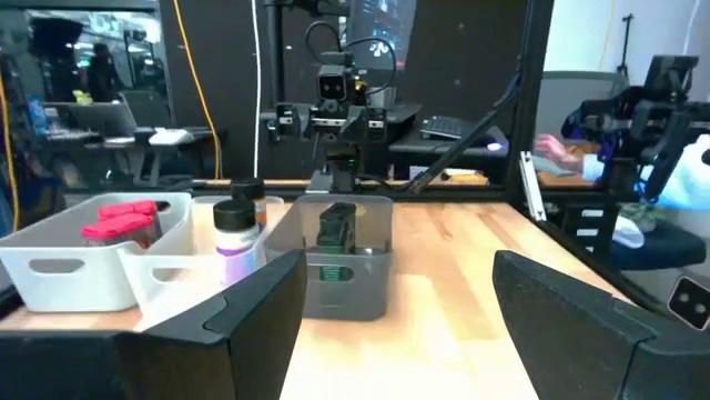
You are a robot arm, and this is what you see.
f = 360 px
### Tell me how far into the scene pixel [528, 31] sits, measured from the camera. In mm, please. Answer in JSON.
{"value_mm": 684}

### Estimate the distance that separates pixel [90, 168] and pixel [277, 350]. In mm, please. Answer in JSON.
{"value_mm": 2636}

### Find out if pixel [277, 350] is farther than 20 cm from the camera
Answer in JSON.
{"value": false}

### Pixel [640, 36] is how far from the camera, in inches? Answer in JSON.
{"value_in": 111.6}

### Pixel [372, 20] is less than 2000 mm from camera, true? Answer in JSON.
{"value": true}

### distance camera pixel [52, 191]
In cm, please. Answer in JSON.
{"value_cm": 219.6}

